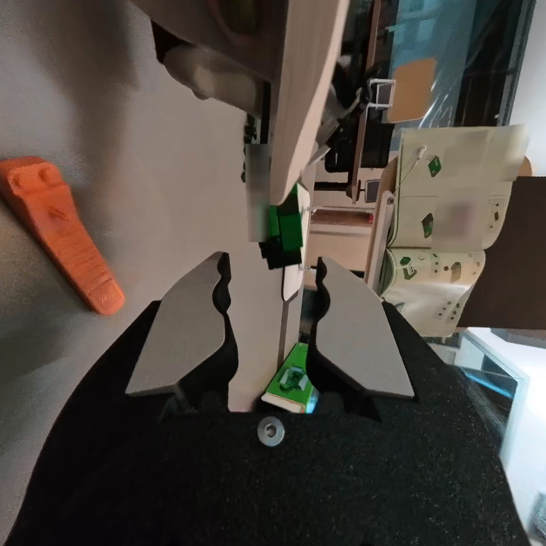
How far back from the lens is pixel (x=441, y=49)?
=> 316 centimetres
Is pixel (x=126, y=385) farther from the camera than pixel (x=483, y=109)?
=> No
Along the viewing direction, how far away is pixel (x=333, y=205)?
=> 372 centimetres
What's the camera depth reading for pixel (x=14, y=470)?
=> 9 centimetres
How far away from the viewer does pixel (x=78, y=319) sit?
=> 11 centimetres
